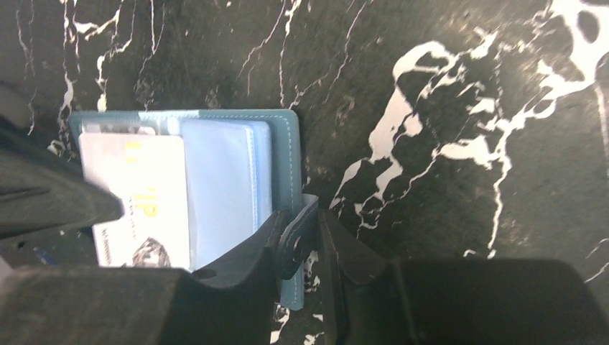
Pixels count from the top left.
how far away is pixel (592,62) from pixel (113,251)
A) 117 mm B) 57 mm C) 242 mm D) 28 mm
C) 242 mm
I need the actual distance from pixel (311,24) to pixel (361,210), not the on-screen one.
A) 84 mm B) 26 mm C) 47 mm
A) 84 mm
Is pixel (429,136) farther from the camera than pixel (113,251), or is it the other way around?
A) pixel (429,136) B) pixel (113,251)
B) pixel (113,251)
